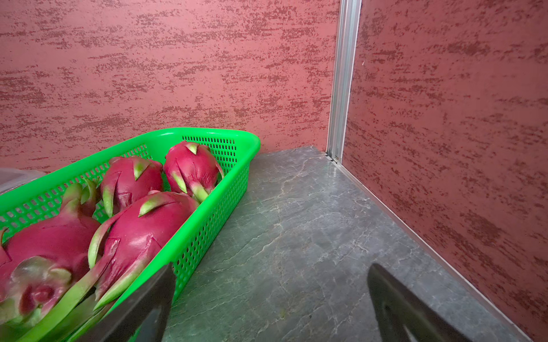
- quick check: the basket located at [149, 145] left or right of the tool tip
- From what I can see, left.
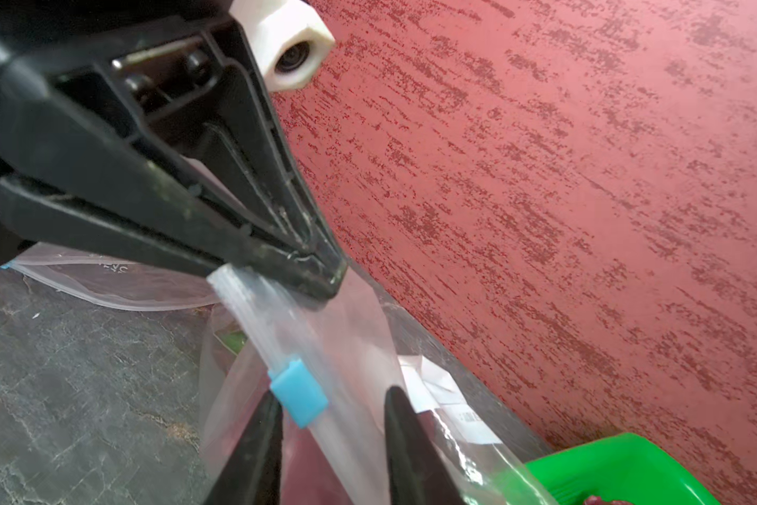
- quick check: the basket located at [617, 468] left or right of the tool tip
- From what I can see, right.
